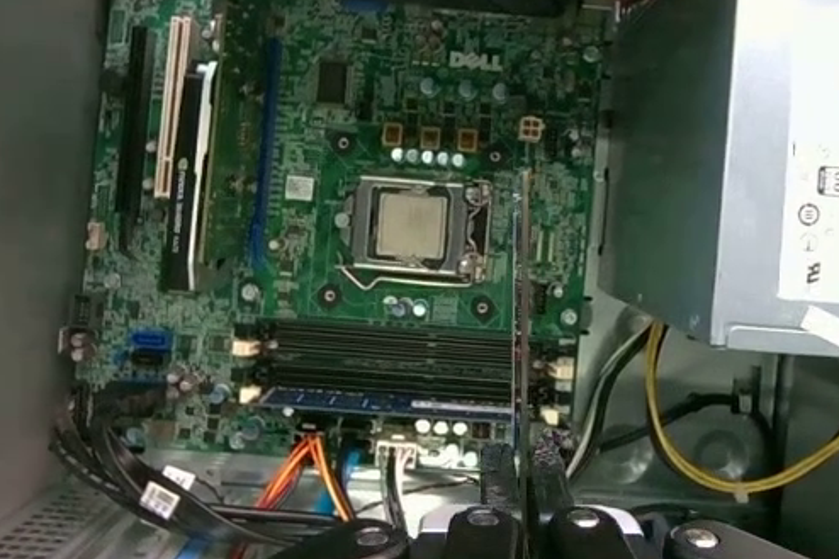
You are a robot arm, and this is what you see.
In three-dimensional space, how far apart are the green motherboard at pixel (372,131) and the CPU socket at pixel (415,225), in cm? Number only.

5.1

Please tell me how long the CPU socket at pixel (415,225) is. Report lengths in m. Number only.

0.067

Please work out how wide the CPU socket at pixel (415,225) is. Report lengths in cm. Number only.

4.5

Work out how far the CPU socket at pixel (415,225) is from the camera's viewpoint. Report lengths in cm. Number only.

32.6

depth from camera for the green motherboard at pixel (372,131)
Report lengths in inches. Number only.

13.1

